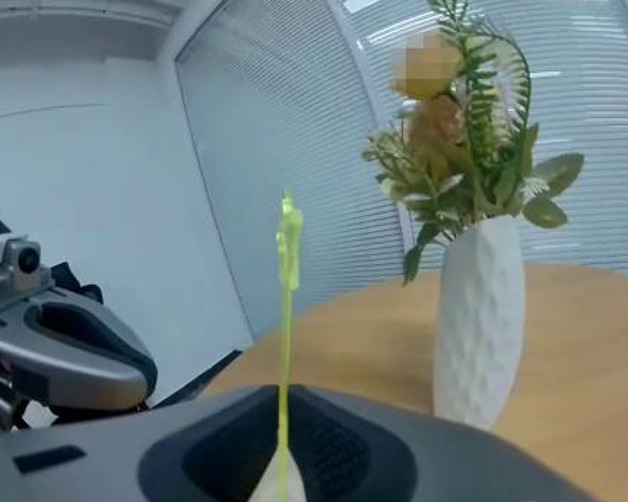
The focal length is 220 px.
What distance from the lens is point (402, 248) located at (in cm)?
84.2

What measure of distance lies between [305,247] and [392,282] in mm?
509

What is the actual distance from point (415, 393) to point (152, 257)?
1.46 meters

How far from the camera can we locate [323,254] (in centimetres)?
102.2

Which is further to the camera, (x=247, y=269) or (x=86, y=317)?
(x=247, y=269)

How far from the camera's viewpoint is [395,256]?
864 mm

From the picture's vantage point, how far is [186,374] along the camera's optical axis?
1.20m

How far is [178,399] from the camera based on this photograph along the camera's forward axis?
3.707 feet

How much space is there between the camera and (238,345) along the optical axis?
1.57 meters

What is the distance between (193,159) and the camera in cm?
125.6

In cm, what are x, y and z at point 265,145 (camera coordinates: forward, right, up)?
(100.7, -22.2, 51.6)

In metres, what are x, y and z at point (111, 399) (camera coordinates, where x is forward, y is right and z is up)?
(0.068, -0.101, -0.074)

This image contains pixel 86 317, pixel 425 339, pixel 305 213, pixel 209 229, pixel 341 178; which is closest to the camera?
pixel 86 317

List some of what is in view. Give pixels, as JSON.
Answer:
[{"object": "star stick", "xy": [285, 342]}]

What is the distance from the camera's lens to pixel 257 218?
3.781 ft

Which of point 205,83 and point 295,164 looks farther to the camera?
point 205,83

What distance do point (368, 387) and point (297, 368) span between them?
0.13 metres

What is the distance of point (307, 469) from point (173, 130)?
5.955 feet
